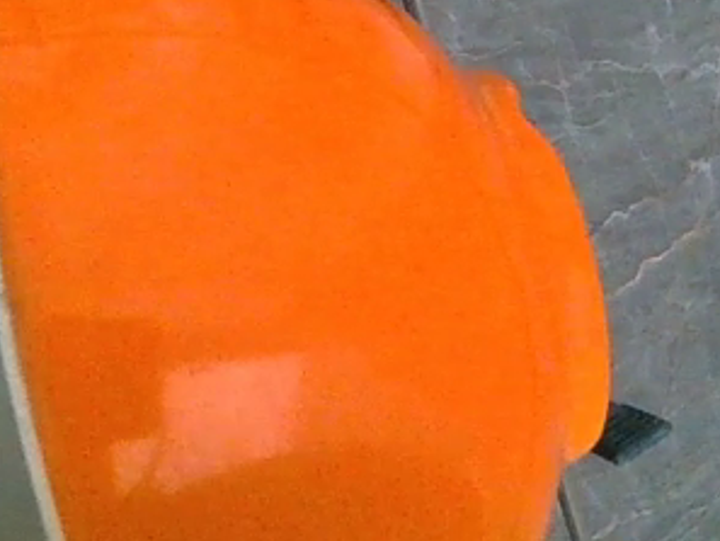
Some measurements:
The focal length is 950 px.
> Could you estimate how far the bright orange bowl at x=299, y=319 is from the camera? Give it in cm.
7.4 cm
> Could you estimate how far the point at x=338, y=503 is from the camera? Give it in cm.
7.4 cm
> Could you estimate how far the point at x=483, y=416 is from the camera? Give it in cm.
8.4 cm
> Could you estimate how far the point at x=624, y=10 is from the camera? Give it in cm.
31.5 cm
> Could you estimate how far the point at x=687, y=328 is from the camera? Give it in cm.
33.8 cm
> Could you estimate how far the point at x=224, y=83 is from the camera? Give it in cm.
7.7 cm
